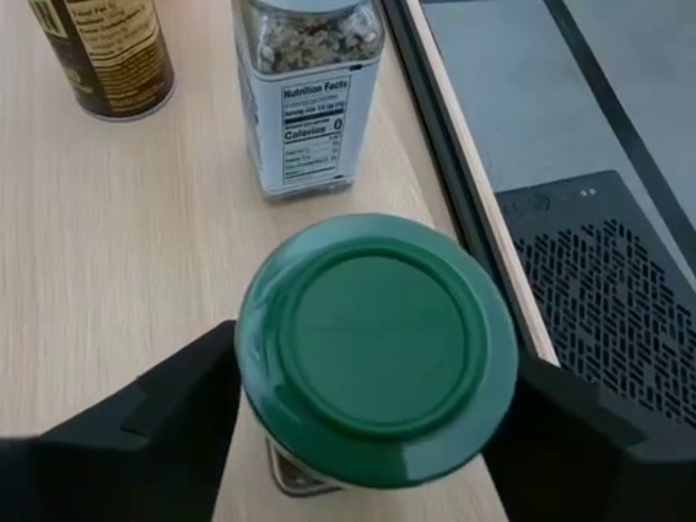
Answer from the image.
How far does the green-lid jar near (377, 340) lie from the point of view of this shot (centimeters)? 7.2 cm.
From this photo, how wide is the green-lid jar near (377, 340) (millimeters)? 43 mm.
